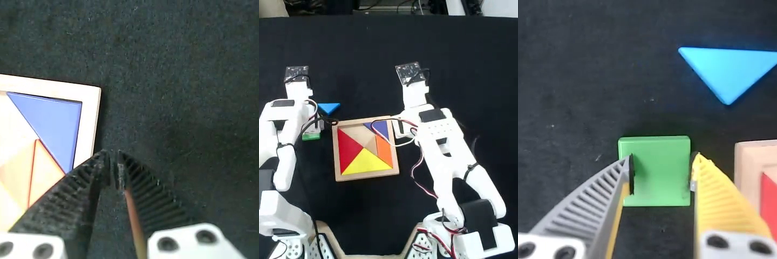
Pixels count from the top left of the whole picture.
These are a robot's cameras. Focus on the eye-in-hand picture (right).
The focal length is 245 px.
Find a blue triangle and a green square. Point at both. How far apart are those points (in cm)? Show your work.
Blue triangle: at (731, 67), depth ≈ 10.7 cm
Green square: at (659, 154), depth ≈ 11.6 cm
Gap across the image ≈ 5.0 cm
Depth gap = 11.6 - 10.7 = 0.9 cm
Straight-line distance = √(gap across the image² + depth gap²) = √(5.0² + 0.9²) = 5.1 cm
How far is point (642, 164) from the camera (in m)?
0.118
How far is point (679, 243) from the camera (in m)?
0.135
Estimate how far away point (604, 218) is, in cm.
8.5
